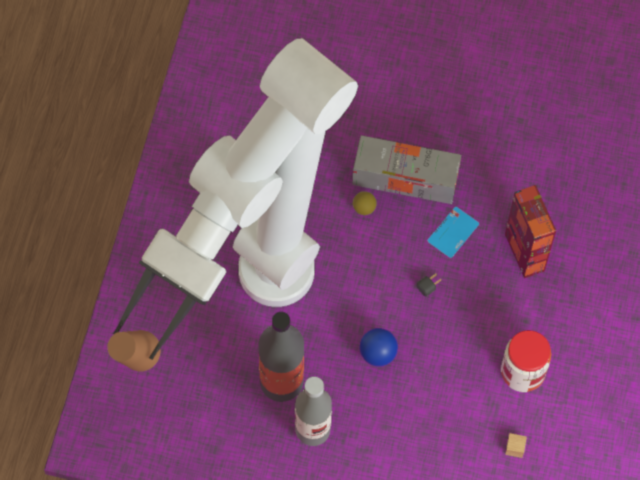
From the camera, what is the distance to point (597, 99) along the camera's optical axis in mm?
4119

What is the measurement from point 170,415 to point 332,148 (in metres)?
0.581

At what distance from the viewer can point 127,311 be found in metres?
3.597

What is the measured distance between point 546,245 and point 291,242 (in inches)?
17.50

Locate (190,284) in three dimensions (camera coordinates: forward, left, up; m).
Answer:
(3.569, 0.206, -0.071)

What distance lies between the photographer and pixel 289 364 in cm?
371.6

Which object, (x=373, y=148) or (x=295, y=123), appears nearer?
(x=295, y=123)

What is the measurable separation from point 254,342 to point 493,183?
52.6cm

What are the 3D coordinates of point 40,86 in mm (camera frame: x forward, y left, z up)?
(4986, 620, 341)

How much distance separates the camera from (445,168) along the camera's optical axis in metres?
3.983

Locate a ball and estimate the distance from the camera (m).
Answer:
(378, 347), 3.859 m

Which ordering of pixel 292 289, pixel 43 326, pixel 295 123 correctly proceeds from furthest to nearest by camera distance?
pixel 43 326
pixel 292 289
pixel 295 123

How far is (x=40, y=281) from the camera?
4807 mm

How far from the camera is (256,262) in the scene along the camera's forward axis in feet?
12.615

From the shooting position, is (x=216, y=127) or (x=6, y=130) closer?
(x=216, y=127)

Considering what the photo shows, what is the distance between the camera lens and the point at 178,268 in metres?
3.577

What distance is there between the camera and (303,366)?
381.0 centimetres

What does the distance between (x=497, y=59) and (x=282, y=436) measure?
82.8 cm
